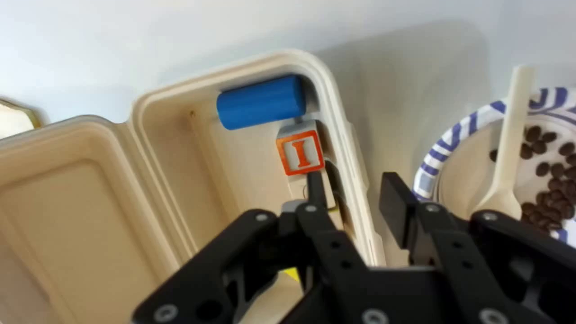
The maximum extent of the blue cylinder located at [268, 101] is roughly 59 mm.
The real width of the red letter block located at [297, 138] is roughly 31 mm.
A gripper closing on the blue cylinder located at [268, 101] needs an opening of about 26 mm.
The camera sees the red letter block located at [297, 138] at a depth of 236 mm.
